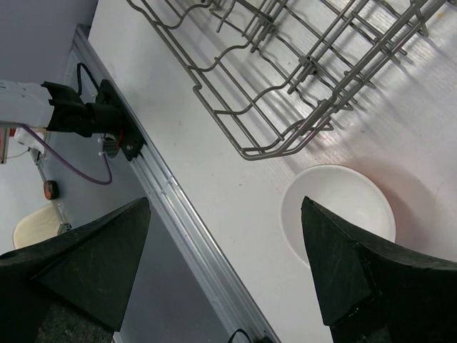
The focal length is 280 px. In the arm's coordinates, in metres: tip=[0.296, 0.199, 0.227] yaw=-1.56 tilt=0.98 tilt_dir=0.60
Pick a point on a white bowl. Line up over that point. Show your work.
White bowl: at (338, 187)
Spot straight below the gripper: (340, 174)
Offset right in the picture ≈ -0.013 m
Offset up in the picture ≈ -0.020 m
Picture right, in the arm's axes = (cos(yaw), sin(yaw)) = (cos(-1.56), sin(-1.56)) = (0.011, -1.000)
Picture up, in the arm's axes = (-sin(yaw), cos(yaw)) = (1.000, 0.011)
Move = offset right × picture right + offset up × picture up = -0.013 × (0.011, -1.000) + (-0.020) × (1.000, 0.011) = (-0.020, 0.013) m
Target = tip + move = (0.296, 0.199) + (-0.020, 0.013) = (0.276, 0.212) m
Distance to move = √((-0.020)² + 0.013²) = 0.024 m
Lined up before the move (within 0.02 m)? 0.024 ≥ 0.02, so no
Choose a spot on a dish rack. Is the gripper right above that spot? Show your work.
Dish rack: at (319, 73)
Spot straight below the gripper: (340, 174)
Offset right in the picture ≈ -0.044 m
Offset up in the picture ≈ 0.109 m
Picture right, in the arm's axes = (cos(yaw), sin(yaw)) = (cos(-1.56), sin(-1.56)) = (0.011, -1.000)
Picture up, in the arm's axes = (-sin(yaw), cos(yaw)) = (1.000, 0.011)
Move = offset right × picture right + offset up × picture up = -0.044 × (0.011, -1.000) + 0.109 × (1.000, 0.011) = (0.109, 0.045) m
Target = tip + move = (0.296, 0.199) + (0.109, 0.045) = (0.405, 0.244) m
Distance to move = √(0.109² + 0.045²) = 0.118 m
Lined up (within 0.02 m)? 0.118 ≥ 0.02, so no
